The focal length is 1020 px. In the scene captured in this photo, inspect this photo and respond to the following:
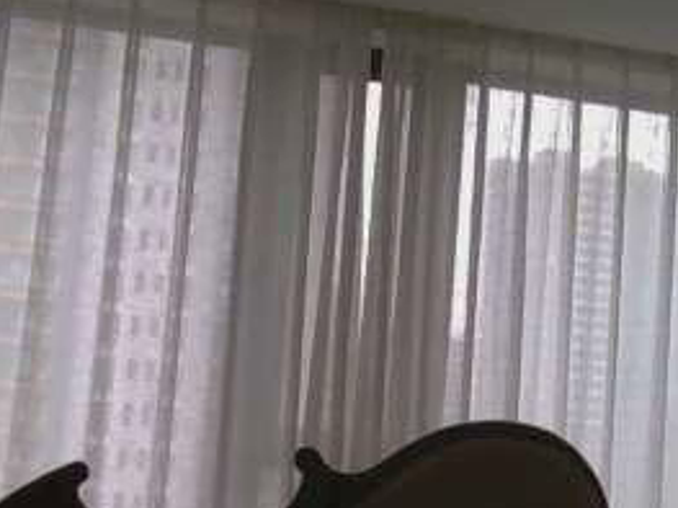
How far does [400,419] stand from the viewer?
3.16m

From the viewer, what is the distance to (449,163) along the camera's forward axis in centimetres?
333.3

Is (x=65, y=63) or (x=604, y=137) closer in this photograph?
(x=65, y=63)

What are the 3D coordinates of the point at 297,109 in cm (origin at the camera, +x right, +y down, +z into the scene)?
(-13.2, -45.0, 321.6)

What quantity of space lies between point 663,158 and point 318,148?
1.20m

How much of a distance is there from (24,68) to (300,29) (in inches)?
33.84

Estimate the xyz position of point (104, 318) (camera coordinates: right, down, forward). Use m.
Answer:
(-0.695, 0.190, 2.973)

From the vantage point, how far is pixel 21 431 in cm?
286.5

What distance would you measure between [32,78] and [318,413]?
132.4cm

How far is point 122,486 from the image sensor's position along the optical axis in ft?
9.56

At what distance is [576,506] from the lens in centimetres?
255.3

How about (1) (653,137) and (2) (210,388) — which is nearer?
(2) (210,388)

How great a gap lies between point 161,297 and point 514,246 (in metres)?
1.16

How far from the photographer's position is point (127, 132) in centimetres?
306.2

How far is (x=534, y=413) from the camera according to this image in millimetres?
3231

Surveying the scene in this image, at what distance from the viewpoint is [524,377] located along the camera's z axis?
10.787ft

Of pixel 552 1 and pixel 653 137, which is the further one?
pixel 653 137

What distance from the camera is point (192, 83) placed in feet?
10.28

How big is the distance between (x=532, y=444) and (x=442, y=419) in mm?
617

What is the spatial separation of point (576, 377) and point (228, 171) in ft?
4.29

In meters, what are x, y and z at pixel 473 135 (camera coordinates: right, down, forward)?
(0.432, -0.383, 3.367)
